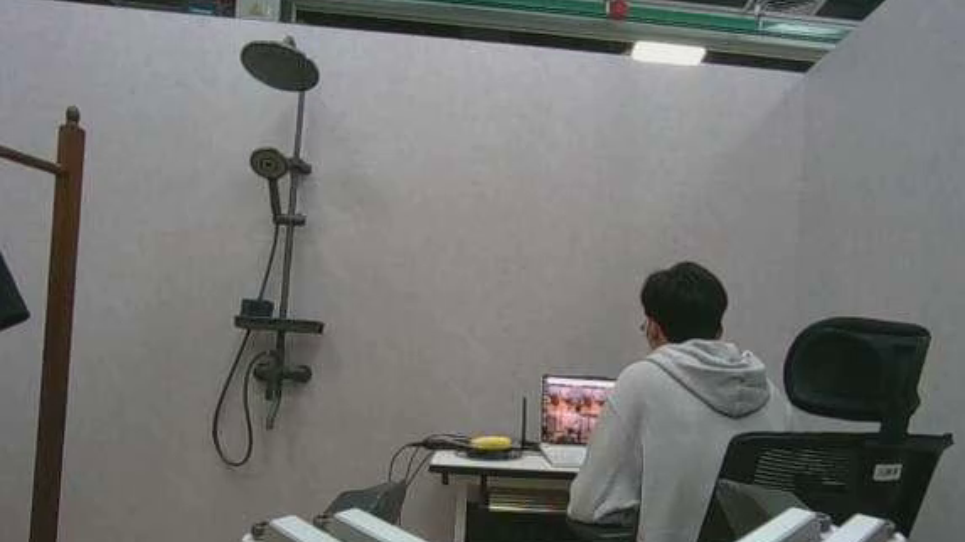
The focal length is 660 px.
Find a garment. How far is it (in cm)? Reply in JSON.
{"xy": [676, 408], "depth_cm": 128.9}
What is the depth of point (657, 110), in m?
2.296
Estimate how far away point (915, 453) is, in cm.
102.9
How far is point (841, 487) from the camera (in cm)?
100.0
